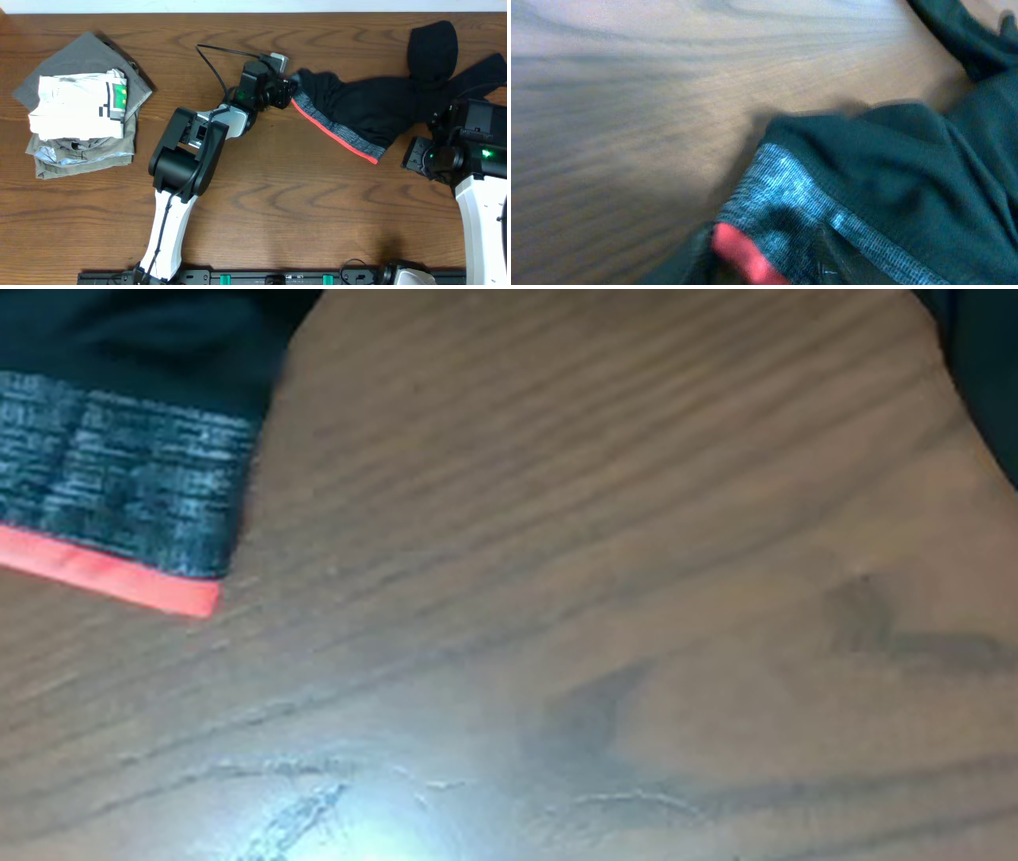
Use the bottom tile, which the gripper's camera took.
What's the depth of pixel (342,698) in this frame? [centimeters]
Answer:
Close to 24.5 cm.
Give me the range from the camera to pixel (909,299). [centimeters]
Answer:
Maybe 24.3 cm.
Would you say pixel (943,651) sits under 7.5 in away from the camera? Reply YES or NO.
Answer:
NO
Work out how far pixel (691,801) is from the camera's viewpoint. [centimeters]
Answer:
Estimated at 25.2 cm.
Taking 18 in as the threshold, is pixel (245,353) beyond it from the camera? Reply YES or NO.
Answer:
NO
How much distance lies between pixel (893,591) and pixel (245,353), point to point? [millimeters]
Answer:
About 161 mm, straight-line.
